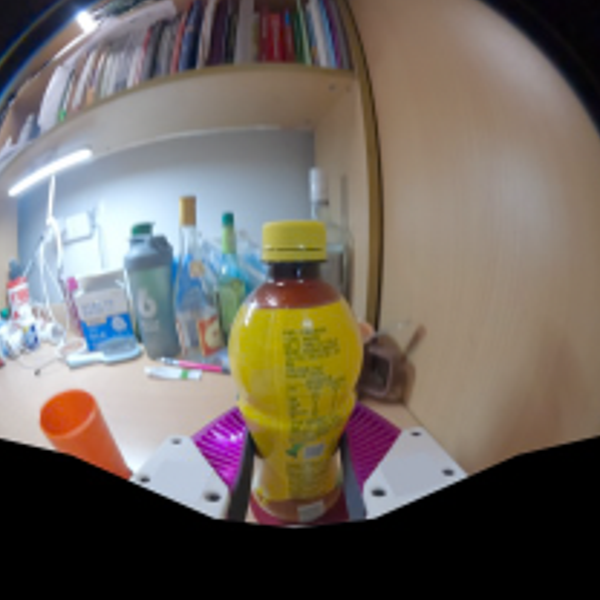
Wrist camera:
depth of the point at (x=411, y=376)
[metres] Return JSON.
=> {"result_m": 0.281}
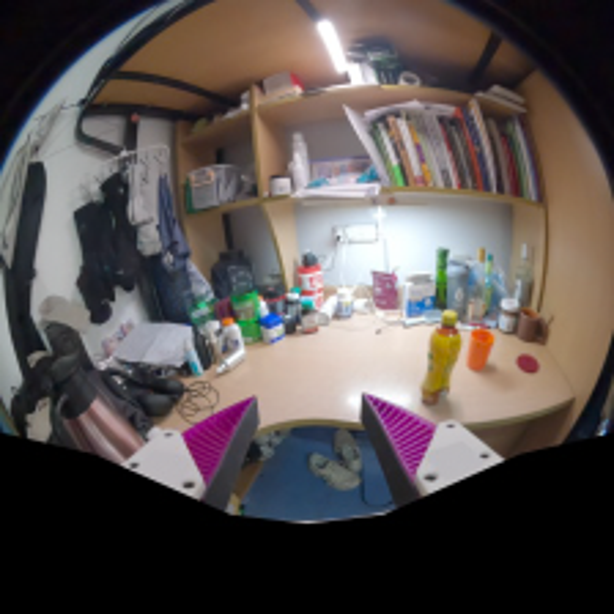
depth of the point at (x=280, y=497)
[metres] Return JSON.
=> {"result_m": 0.816}
